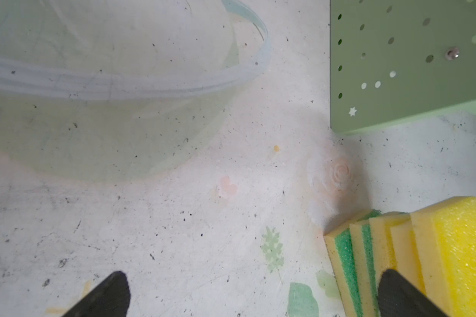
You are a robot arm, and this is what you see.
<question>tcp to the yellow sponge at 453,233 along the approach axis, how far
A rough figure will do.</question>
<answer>Something like 6cm.</answer>
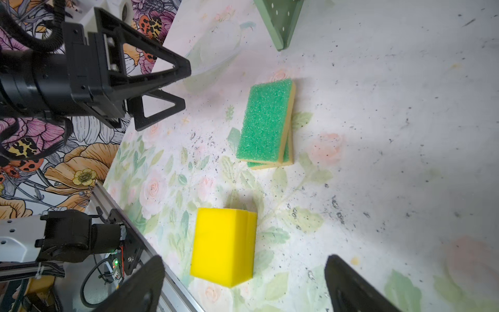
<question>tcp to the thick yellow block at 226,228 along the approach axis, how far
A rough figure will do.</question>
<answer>Something like 10cm.</answer>
